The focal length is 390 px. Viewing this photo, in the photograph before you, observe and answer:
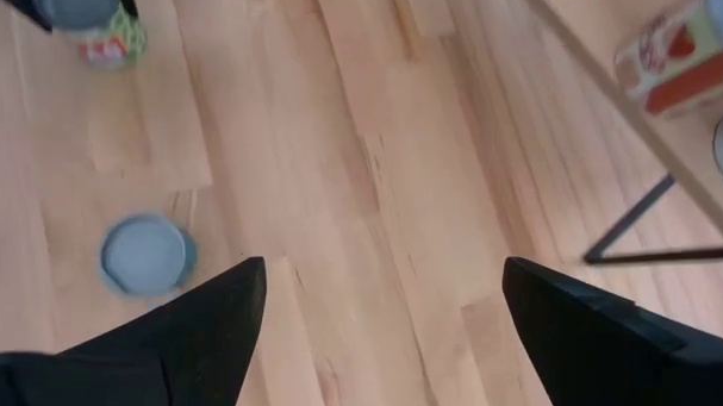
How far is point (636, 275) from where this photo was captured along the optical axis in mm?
394

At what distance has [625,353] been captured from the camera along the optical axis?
2.59 inches

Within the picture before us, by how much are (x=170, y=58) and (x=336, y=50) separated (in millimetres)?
157

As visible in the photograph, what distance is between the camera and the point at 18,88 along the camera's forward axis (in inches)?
12.97

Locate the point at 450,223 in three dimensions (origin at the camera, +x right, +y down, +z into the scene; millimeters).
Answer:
(85, 19, 371)

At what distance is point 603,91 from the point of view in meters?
0.258

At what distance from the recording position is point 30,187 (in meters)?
0.316

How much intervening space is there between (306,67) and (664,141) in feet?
0.963

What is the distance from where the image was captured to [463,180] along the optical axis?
1.252 ft

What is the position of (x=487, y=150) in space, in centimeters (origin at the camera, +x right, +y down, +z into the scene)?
(12.7, -5.3, 39.2)

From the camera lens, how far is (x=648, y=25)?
236mm

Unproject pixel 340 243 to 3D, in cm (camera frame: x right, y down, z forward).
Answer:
(-2.0, 3.7, 35.0)

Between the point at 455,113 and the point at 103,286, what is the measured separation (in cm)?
35.6

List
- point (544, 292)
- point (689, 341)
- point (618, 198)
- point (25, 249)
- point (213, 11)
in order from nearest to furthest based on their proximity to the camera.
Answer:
point (689, 341), point (544, 292), point (25, 249), point (213, 11), point (618, 198)

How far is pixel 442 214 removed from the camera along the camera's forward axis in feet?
1.217

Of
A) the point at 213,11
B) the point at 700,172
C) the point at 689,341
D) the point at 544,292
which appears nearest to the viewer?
the point at 689,341

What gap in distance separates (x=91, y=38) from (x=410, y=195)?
303 millimetres

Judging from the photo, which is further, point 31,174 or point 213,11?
point 213,11

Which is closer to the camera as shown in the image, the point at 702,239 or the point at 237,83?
the point at 237,83

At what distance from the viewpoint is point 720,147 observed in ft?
0.822

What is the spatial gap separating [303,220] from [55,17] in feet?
0.821

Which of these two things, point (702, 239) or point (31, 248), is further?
point (702, 239)

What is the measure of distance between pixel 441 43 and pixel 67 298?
1.366ft
